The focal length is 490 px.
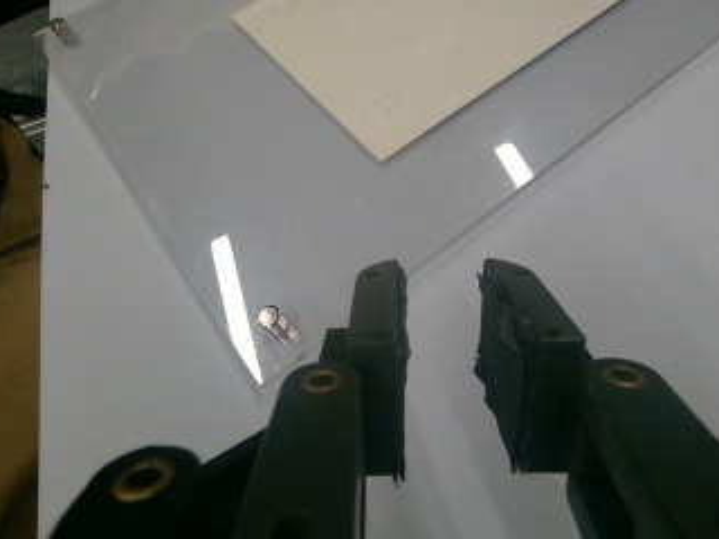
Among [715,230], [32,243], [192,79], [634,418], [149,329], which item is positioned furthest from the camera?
[32,243]

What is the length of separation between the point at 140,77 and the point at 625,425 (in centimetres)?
29.0

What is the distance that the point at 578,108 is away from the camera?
0.206m

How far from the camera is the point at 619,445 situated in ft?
0.190

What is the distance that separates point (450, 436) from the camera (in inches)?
6.12

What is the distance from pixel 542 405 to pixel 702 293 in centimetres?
12.6

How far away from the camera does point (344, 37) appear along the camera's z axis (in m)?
0.259

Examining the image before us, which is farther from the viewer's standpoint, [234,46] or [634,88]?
[234,46]

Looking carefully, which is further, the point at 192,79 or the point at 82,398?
the point at 192,79

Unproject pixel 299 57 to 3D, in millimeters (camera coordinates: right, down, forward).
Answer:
(-31, -112, 259)

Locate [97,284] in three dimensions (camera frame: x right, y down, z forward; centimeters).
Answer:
(-10.8, 0.6, 21.0)

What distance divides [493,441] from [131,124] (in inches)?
9.05

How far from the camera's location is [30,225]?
0.314 metres

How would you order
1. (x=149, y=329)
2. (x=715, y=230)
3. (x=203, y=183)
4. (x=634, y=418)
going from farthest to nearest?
1. (x=203, y=183)
2. (x=149, y=329)
3. (x=715, y=230)
4. (x=634, y=418)

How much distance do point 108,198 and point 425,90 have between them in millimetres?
155

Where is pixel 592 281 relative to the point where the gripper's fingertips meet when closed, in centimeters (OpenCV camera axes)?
(6.6, -0.4, 5.8)

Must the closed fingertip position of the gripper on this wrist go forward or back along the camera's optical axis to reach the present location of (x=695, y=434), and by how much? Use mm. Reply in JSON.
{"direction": "back", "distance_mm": 54}

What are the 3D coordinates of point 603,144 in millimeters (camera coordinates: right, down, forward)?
(102, -52, 195)

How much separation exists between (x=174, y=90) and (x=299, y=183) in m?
0.097

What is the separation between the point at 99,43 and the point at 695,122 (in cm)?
31.3

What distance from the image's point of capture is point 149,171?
24.1cm

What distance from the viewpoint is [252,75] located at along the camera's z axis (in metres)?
0.262

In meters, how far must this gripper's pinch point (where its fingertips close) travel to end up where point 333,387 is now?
0.048

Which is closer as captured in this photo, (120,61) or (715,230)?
(715,230)

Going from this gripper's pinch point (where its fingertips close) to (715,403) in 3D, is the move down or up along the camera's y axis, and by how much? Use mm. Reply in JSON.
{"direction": "down", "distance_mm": 34}

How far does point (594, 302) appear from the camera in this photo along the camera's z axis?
16.6 cm

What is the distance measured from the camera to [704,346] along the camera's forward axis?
153 millimetres
